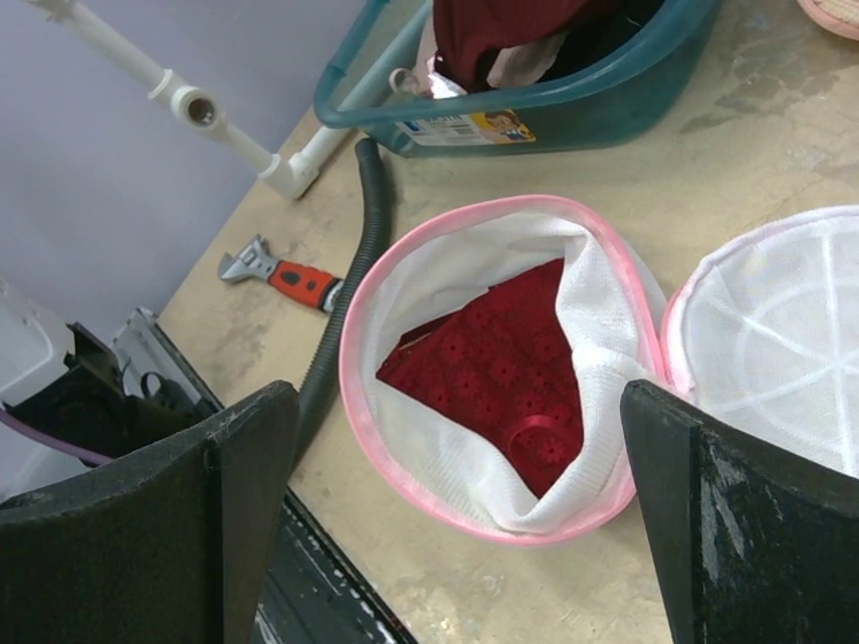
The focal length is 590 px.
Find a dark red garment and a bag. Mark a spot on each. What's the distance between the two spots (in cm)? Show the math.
Dark red garment: at (481, 362), depth ≈ 32.4 cm
Bag: at (485, 242), depth ≈ 31.2 cm
Offset in the image plane ≈ 6.5 cm
Depth offset = 32.4 - 31.2 = 1.2 cm
Total distance = √(offset in the image plane² + depth offset²) = √(6.5² + 1.2²) = 6.6 cm
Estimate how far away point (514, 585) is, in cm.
31.6
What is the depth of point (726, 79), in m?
0.39
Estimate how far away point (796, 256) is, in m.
0.30
